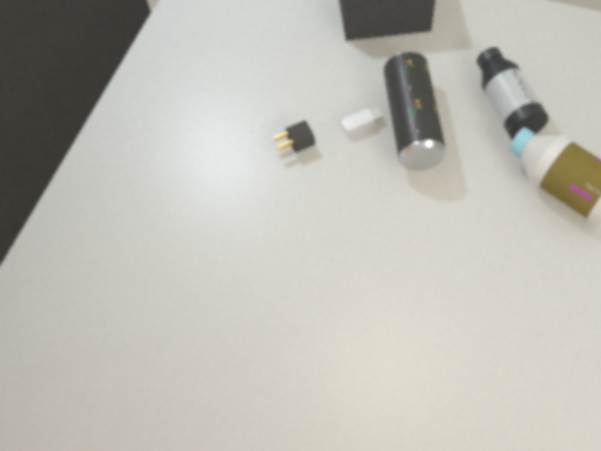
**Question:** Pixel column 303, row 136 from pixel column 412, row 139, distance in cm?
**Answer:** 12.4

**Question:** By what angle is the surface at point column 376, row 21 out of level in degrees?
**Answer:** 90

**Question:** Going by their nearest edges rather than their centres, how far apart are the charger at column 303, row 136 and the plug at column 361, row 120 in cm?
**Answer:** 3.9

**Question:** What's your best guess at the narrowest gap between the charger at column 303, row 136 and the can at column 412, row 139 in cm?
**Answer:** 8.8

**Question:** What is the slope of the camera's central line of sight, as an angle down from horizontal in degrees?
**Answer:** 60

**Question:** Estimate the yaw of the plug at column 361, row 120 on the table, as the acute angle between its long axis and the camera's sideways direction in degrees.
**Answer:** 26

